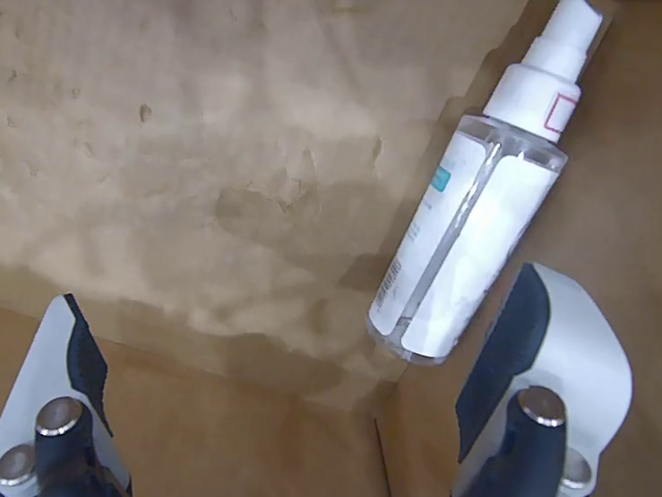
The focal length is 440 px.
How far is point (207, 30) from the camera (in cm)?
16.1
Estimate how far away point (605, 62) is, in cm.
15.8
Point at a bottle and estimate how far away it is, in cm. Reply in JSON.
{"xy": [500, 163], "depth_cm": 14.6}
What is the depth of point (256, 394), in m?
0.234
